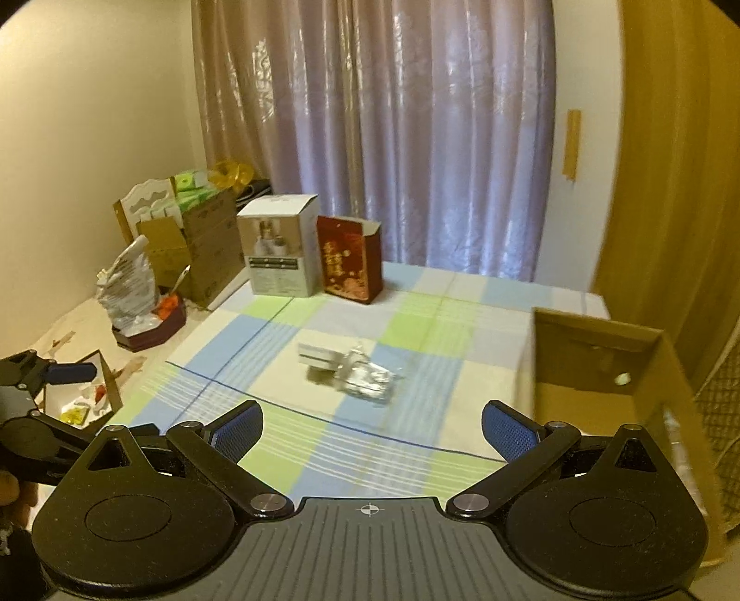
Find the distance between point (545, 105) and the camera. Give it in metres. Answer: 1.044 m.
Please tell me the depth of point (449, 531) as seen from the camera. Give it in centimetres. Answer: 5.0 cm.
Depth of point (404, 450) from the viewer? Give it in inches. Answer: 15.7 in.
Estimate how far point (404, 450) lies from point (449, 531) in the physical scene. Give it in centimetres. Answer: 37.0 cm.
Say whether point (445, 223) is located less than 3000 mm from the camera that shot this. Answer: Yes.
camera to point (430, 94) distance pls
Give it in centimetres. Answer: 121.9 cm.
